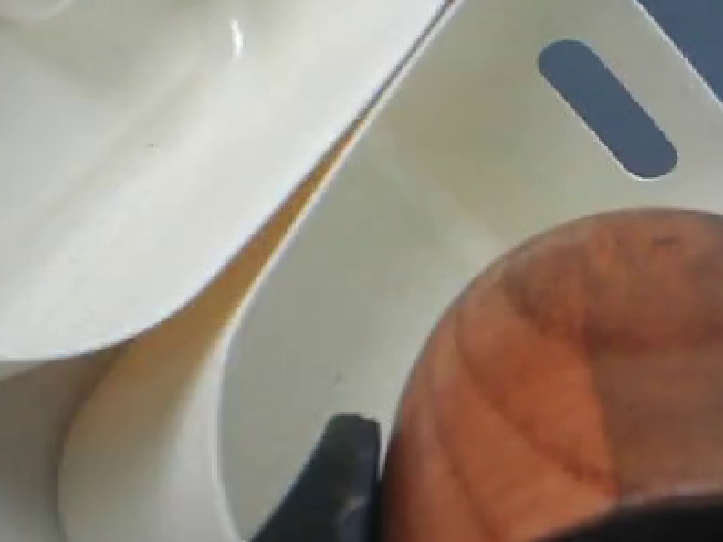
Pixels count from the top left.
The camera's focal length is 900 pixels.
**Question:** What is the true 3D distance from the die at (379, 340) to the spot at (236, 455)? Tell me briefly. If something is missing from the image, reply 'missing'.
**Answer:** missing

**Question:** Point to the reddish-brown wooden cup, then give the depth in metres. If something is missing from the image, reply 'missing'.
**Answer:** (634, 385), 0.085 m

